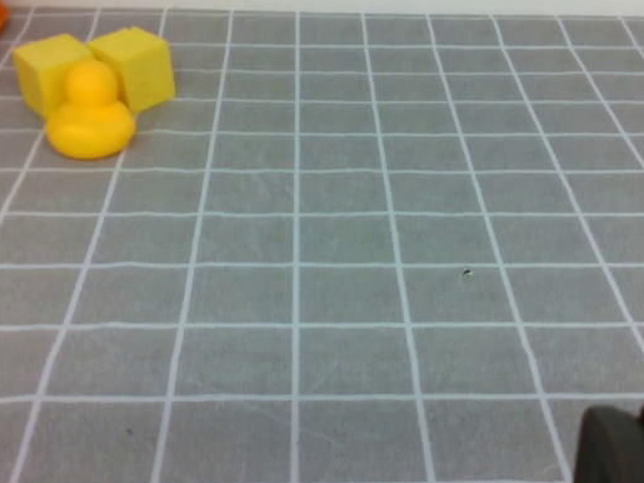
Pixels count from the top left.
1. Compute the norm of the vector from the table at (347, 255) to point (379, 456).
Approximately 0.113 m
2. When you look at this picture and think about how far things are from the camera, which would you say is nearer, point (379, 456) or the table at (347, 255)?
Point (379, 456)
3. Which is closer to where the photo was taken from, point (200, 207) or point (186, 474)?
Point (186, 474)
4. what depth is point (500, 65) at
Approximately 0.528 m
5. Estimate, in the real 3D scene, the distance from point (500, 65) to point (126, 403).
Approximately 0.357 m
